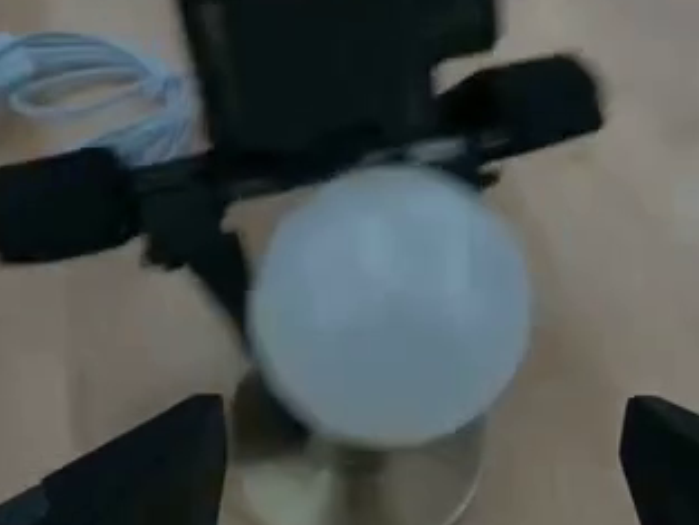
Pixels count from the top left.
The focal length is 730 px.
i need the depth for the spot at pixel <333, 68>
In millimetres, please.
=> 193 mm
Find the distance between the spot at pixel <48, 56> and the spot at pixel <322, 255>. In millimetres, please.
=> 283 mm
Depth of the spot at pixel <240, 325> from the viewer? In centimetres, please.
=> 22.7 cm
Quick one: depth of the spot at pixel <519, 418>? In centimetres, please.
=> 28.4 cm
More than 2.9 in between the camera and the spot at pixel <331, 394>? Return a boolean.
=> true
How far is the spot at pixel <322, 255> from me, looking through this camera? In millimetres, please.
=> 163 mm
